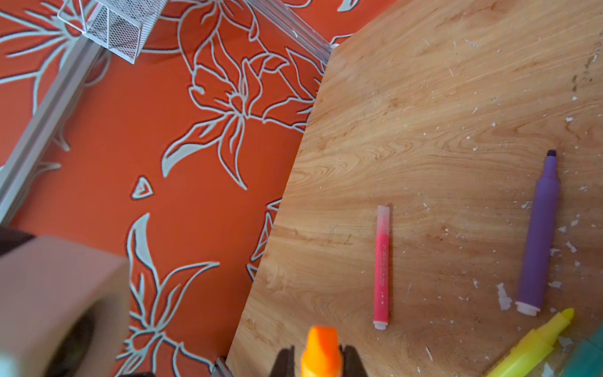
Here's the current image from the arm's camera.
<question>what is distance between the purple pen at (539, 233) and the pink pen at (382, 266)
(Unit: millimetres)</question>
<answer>157mm.</answer>
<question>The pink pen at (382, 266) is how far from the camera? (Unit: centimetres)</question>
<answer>33.6cm.</answer>
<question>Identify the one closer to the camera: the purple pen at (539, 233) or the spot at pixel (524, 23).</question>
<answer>The purple pen at (539, 233).</answer>
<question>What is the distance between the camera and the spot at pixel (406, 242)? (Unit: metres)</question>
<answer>0.332m.</answer>
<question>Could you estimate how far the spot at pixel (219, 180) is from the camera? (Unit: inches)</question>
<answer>25.9in.</answer>
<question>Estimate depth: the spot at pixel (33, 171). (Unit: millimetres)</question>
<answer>503mm.</answer>
